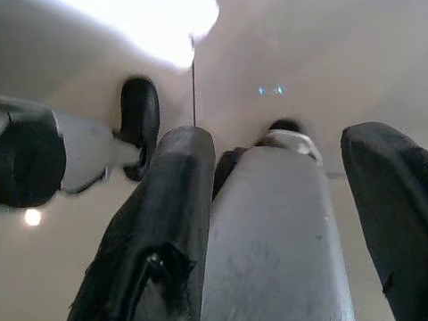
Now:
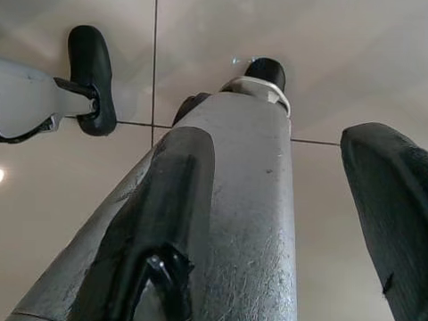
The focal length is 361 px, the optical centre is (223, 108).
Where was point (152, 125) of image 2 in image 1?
hidden
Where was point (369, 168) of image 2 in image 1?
on the gripper
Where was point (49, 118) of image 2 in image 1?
[104, 169]
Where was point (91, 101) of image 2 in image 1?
[139, 150]
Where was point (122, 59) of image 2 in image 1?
[162, 103]
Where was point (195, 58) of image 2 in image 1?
[233, 99]
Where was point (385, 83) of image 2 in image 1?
[424, 112]
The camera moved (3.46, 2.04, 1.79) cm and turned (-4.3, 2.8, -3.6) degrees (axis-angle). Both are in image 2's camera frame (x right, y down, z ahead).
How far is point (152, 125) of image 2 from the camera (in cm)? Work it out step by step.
In image 1: hidden, so can't triangulate
Estimated depth: about 62.9 cm
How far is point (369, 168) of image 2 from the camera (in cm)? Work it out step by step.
In image 1: it moves with the camera, so can't triangulate
Estimated depth: about 8.4 cm
